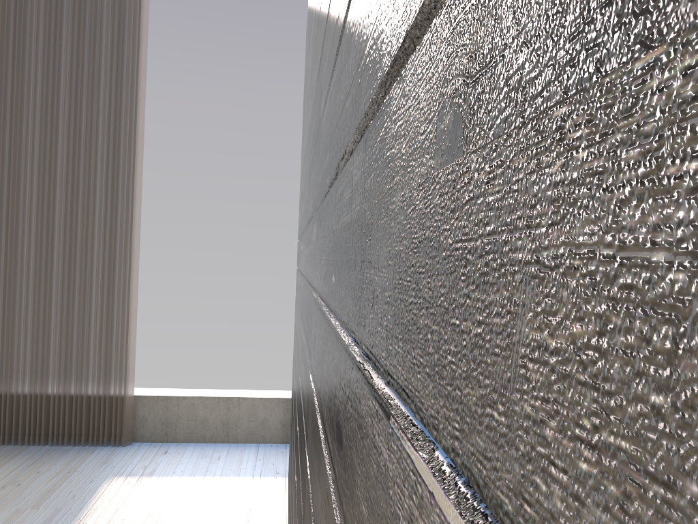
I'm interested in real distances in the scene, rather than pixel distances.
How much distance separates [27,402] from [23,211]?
102cm

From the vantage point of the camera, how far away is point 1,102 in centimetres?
320

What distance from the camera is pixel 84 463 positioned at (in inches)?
117

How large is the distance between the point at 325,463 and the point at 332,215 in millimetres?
225

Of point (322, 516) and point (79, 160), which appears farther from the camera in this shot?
point (79, 160)

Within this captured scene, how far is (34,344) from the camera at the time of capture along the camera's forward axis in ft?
10.5

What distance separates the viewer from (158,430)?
11.0ft

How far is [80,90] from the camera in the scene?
10.6 feet

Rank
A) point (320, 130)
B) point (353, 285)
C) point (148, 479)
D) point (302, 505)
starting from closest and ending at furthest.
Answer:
point (353, 285), point (320, 130), point (302, 505), point (148, 479)

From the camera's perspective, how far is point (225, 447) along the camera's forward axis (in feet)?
10.9

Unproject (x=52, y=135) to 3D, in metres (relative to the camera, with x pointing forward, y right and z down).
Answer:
(3.22, -1.58, -0.67)

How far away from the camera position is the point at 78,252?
10.7 ft

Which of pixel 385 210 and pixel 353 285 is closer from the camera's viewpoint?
pixel 385 210

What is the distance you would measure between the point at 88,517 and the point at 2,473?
72cm

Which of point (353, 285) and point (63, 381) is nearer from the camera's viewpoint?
point (353, 285)

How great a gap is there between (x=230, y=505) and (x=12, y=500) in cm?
90

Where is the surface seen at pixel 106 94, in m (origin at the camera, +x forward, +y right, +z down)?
(3.24, -1.30, -0.90)

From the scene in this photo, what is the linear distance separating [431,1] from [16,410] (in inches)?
142

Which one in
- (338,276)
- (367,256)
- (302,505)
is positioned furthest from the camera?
(302,505)

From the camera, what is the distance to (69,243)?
322 centimetres

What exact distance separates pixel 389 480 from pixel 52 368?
343 cm

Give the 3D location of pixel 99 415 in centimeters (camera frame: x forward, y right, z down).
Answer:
(326, -134, 83)

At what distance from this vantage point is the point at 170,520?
2.39 m
